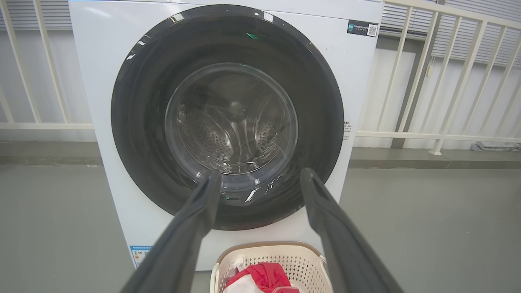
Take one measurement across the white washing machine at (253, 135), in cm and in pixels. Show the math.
Real size: about 59.6 cm
Opposite edges: (96, 135), (353, 135)
Size in the image = 353 - 96 = 257 px
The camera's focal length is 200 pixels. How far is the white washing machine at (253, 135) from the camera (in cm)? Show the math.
Depth = focal length * real size / size in the image = 200 * 59.6 / 257 = 46.4 cm
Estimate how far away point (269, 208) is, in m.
0.53
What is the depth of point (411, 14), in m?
1.16
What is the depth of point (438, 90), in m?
1.29
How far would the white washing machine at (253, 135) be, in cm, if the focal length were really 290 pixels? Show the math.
Depth = focal length * real size / size in the image = 290 * 59.6 / 257 = 67.3 cm
